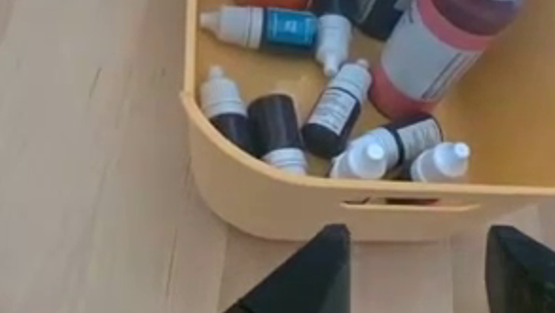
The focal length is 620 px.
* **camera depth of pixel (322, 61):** 10.7 in.
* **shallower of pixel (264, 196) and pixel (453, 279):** Pixel (264, 196).
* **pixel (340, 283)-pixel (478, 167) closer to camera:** Pixel (340, 283).
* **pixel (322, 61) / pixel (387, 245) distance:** 3.3 in.
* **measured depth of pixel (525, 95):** 9.5 in.
